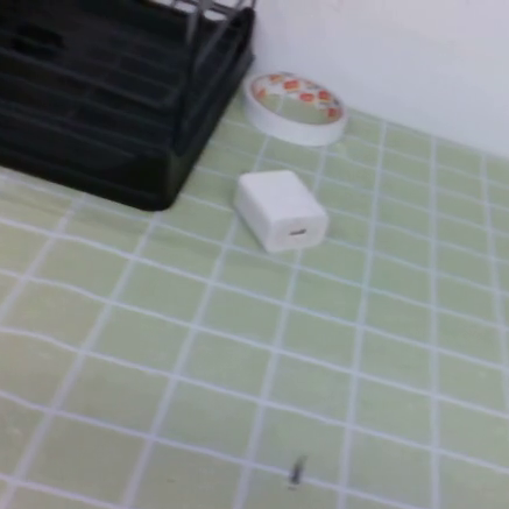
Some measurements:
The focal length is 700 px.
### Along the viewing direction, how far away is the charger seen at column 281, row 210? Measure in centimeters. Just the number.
48.3

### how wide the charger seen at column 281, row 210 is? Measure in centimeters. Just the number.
5.2

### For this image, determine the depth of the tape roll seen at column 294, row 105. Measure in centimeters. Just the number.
66.1

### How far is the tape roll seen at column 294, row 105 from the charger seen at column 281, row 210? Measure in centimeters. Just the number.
21.4

